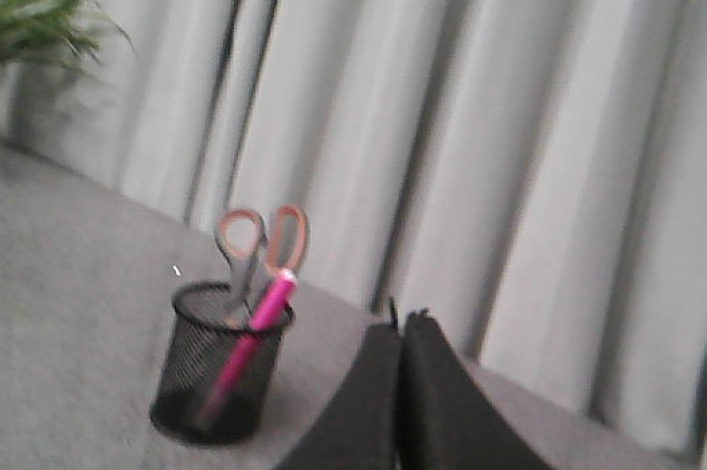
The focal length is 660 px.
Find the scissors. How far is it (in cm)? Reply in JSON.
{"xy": [250, 281], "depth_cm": 52.7}
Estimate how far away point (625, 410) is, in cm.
71.5
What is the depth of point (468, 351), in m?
0.774
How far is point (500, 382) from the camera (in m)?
0.711
